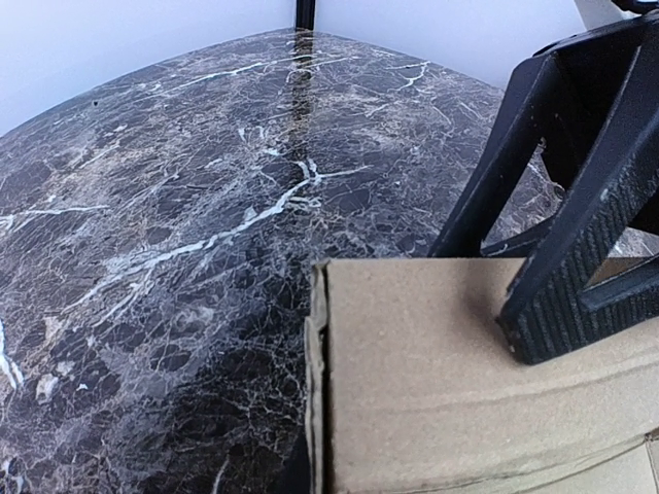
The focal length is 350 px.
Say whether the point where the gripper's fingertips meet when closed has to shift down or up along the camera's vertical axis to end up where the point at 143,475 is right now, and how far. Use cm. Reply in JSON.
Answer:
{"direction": "down", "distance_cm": 3.8}

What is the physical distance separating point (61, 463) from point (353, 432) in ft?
0.478

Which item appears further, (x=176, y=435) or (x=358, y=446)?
(x=176, y=435)

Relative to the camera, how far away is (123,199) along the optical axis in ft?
0.730

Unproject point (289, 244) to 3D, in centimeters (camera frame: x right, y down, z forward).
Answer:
(-1.8, -0.2, 20.3)

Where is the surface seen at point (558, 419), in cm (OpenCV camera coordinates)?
(4.4, 3.2, 5.0)

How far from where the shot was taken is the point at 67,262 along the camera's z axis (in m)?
0.180

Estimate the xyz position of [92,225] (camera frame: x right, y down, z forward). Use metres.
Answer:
(-0.153, -0.015, 0.202)

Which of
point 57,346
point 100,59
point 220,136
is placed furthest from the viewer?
point 100,59

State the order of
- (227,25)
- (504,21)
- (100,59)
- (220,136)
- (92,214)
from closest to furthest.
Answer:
(92,214) < (220,136) < (100,59) < (504,21) < (227,25)

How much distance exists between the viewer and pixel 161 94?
350 millimetres

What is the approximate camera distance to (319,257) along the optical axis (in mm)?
197

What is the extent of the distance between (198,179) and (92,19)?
361mm

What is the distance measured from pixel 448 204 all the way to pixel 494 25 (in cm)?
44.6

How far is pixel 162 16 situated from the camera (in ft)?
1.392

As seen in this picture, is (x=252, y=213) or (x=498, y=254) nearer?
(x=498, y=254)

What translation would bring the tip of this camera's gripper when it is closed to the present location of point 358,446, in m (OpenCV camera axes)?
(0.003, -0.023, -0.043)

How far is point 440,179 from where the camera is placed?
10.27 inches

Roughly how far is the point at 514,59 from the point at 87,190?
615mm

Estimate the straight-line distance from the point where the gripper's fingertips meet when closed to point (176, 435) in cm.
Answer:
7.4

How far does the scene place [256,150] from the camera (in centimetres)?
27.0

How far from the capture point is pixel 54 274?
0.173 meters

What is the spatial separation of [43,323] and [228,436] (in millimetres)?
122

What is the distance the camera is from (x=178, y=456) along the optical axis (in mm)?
119

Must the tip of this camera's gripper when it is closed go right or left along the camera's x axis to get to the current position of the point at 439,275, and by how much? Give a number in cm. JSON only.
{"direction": "right", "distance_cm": 2.2}

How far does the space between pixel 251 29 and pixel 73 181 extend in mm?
501
